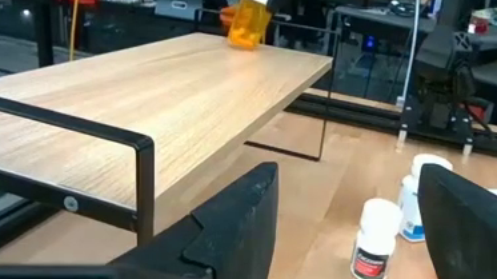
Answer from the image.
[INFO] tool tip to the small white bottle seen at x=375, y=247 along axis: 21 cm
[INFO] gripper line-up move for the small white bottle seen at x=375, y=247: right 4 cm; down 18 cm
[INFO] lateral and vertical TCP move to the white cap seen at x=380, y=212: right 5 cm; down 15 cm
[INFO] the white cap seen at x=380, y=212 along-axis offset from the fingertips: 22 cm
